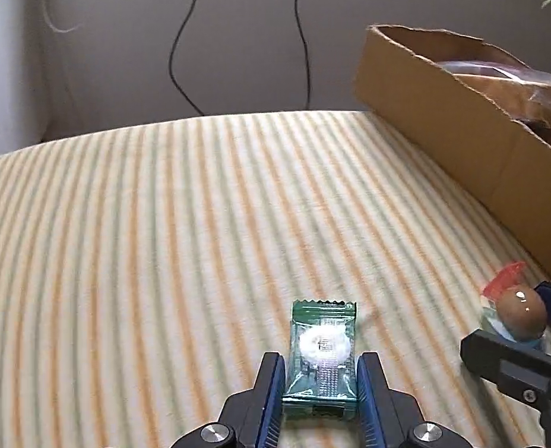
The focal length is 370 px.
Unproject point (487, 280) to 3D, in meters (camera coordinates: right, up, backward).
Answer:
(0.105, -0.026, -0.159)

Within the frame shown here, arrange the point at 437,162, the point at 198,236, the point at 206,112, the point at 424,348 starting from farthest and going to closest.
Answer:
the point at 206,112
the point at 437,162
the point at 198,236
the point at 424,348

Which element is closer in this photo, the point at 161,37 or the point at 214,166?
the point at 214,166

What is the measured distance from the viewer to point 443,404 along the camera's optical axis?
11.3 cm

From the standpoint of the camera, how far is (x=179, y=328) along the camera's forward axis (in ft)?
0.426

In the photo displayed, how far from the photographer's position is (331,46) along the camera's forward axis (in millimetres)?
527

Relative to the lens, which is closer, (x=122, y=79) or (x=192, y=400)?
(x=192, y=400)

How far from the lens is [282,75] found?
54.3 cm

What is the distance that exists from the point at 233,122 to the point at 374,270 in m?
0.139

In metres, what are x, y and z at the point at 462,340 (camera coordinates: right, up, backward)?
(0.073, -0.045, -0.124)

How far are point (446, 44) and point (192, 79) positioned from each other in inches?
13.92

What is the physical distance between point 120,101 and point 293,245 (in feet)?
1.506

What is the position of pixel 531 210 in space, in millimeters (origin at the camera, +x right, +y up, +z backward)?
(140, 12, -166)

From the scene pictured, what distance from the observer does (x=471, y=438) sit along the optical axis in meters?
0.103

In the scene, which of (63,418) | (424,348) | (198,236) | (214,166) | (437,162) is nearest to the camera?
(63,418)

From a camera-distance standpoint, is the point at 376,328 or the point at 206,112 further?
the point at 206,112

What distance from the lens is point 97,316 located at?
12.9 centimetres

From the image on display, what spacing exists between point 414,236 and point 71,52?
513 millimetres

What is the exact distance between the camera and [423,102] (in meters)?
0.214

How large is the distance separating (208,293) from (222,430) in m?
0.070

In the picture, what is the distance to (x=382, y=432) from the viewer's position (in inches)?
2.88

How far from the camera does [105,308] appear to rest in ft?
0.435

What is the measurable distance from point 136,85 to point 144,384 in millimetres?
483
